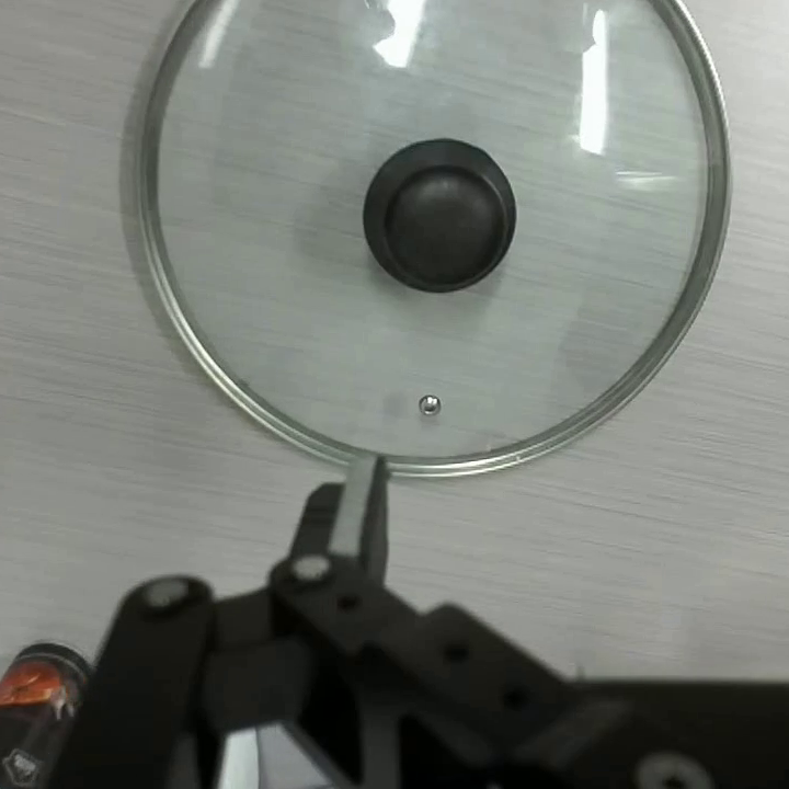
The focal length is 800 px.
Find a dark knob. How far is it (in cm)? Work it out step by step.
Position in the image: (438, 204)
Edge pixels: (439, 139), (439, 292)
Size in the image = 292 - 139 = 153 px
Actual size: about 5.8 cm
Distance from the camera = focal length * actual size / size in the image = 800 * 5.8 / 153 = 30.3 cm
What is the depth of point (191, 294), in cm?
35.3
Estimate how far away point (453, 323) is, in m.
0.366
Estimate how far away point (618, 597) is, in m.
0.426
